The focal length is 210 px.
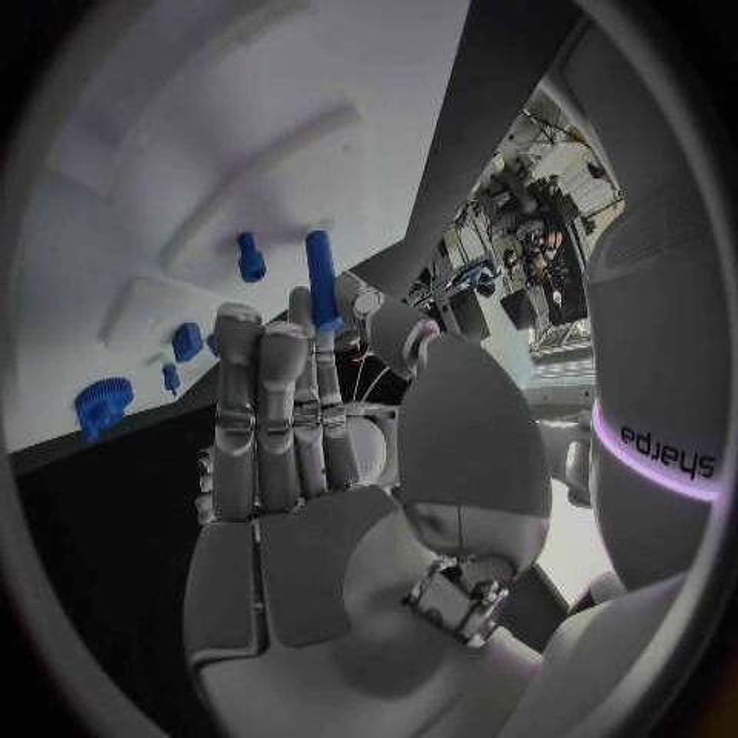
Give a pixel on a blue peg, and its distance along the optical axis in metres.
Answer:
[320, 277], 0.112 metres

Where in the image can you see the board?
(139, 171)

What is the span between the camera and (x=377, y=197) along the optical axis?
0.128m

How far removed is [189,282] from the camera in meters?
0.090

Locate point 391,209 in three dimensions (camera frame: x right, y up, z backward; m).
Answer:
(0.023, 0.104, -0.151)

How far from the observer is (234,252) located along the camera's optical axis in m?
0.095

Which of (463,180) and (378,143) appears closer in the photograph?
(378,143)

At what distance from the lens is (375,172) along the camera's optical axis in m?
0.105

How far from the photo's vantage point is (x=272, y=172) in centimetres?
6.9

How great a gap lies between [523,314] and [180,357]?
3061 millimetres

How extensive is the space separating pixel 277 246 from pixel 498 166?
6.529ft

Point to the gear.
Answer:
(103, 403)

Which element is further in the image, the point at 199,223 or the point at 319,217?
the point at 319,217

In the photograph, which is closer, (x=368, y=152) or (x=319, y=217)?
(x=368, y=152)

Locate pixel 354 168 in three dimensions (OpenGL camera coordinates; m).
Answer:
(-0.005, 0.088, -0.093)

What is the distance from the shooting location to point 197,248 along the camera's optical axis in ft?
0.246

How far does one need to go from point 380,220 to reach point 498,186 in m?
2.165

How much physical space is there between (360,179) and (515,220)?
2.221m

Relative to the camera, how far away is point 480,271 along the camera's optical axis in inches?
46.19

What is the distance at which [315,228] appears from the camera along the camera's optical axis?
4.84 inches
